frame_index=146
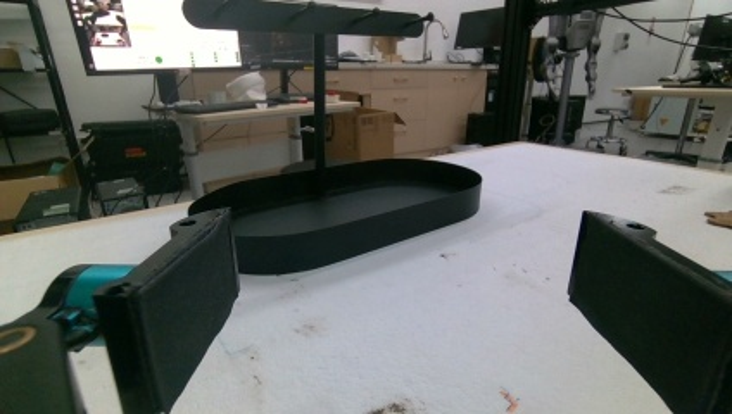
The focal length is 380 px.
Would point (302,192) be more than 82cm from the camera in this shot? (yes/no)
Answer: No.
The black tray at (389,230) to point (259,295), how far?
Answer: 11.4cm.
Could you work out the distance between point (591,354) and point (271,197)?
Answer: 31.1cm.
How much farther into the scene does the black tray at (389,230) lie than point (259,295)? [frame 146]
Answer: 6.2cm.
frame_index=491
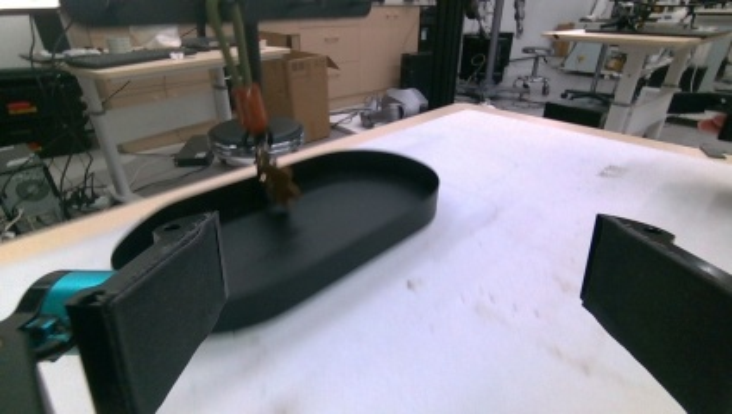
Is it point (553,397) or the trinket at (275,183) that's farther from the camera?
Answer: The trinket at (275,183).
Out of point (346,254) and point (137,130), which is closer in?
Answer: Point (346,254).
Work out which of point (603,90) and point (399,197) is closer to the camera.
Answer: Point (399,197).
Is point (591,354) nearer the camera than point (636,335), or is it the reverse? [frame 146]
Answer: Point (636,335).
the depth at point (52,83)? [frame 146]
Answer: 224.6cm.
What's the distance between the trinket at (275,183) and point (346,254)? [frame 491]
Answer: 12.4cm.
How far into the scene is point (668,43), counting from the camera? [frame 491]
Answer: 155.3cm.
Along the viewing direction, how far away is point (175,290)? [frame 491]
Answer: 6.8cm.
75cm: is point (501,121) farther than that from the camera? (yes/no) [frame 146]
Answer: Yes.
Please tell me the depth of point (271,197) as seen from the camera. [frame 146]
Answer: 39.8cm.
